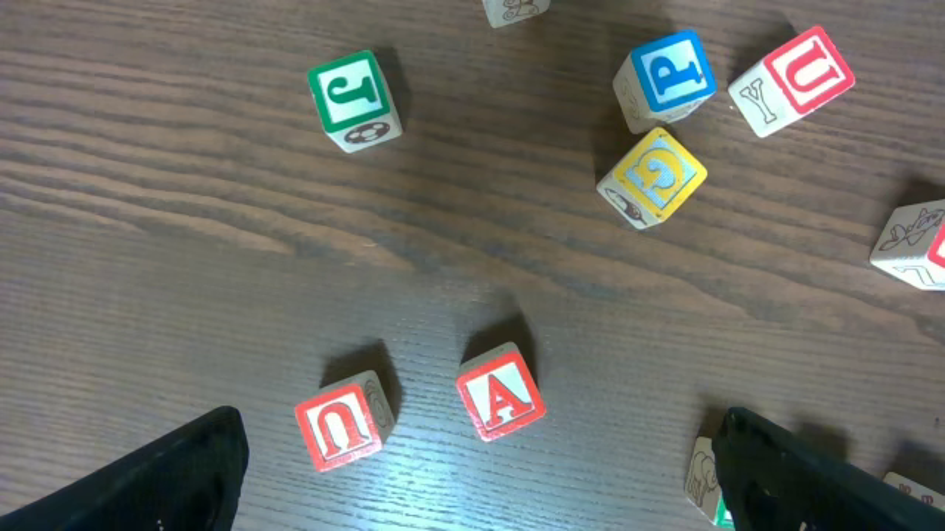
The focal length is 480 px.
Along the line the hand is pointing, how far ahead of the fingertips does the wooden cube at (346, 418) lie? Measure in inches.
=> 3 inches
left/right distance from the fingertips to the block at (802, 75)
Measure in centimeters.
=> Right: 14 centimeters
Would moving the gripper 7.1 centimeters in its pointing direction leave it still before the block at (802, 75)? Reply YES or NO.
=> YES
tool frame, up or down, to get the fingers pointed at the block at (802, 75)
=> Up
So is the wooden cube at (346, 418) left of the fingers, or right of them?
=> Left
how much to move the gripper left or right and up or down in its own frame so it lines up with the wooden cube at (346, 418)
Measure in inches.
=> Left: 2 inches, then down: 3 inches
